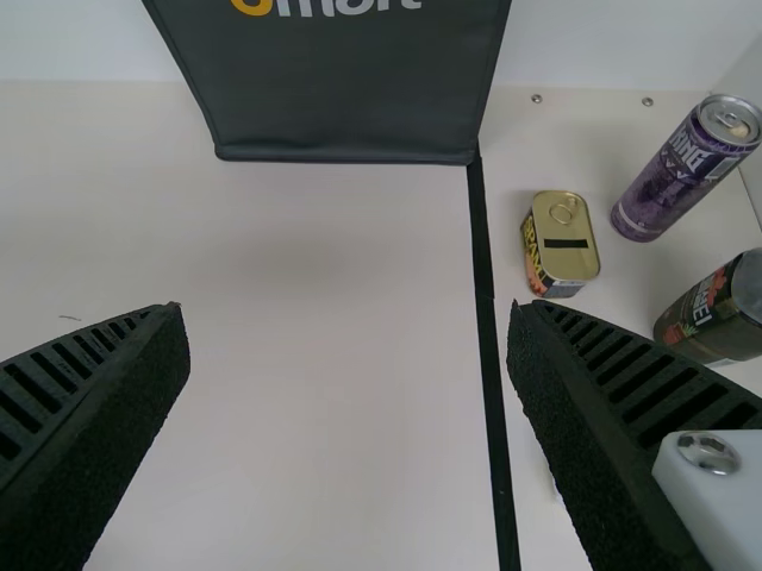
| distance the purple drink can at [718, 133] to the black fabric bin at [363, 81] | 304 mm. |
